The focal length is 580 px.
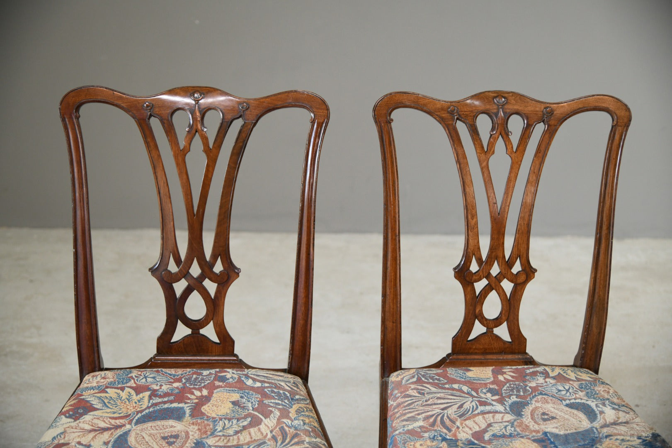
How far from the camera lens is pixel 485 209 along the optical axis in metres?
3.95

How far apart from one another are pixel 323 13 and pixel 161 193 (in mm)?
2896

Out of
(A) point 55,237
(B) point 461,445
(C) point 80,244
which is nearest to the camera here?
(B) point 461,445

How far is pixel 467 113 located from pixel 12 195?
11.7 ft

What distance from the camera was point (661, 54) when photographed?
3.62 metres

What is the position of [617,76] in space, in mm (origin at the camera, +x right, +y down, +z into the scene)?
(1783, -935, 3668)

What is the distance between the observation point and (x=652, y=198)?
3.81 meters

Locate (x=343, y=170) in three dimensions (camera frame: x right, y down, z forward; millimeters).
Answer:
(46, -348, 3760)

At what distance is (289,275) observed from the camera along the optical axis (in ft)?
9.54

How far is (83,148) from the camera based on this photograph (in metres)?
0.95

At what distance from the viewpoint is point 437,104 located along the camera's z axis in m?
0.99

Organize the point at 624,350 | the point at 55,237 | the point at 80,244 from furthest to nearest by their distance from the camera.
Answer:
the point at 55,237
the point at 624,350
the point at 80,244

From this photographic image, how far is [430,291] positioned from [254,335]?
934 mm

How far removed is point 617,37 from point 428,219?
162 cm

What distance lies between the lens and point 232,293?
2662mm

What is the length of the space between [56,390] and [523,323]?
175 cm

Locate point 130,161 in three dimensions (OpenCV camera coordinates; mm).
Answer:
(-1317, -402, 3715)

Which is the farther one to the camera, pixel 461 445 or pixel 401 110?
pixel 401 110

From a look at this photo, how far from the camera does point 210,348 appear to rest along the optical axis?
0.99m

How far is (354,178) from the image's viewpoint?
3777mm

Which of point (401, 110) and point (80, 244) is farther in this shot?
point (401, 110)

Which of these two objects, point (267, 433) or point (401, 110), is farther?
point (401, 110)

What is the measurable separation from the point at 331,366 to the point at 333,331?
0.29m
